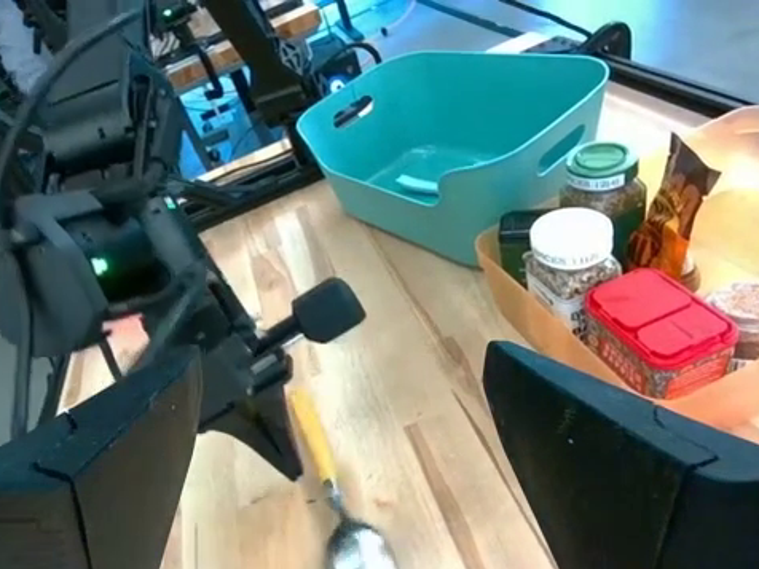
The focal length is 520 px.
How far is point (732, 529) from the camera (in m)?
0.053
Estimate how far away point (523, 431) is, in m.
0.091
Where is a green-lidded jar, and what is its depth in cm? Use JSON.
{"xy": [606, 190], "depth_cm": 34.5}
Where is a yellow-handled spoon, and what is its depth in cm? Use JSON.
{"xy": [351, 542], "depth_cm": 32.6}
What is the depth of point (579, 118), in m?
0.406
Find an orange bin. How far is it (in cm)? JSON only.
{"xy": [756, 228], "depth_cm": 39.3}
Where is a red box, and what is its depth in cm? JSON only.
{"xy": [660, 335], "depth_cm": 26.5}
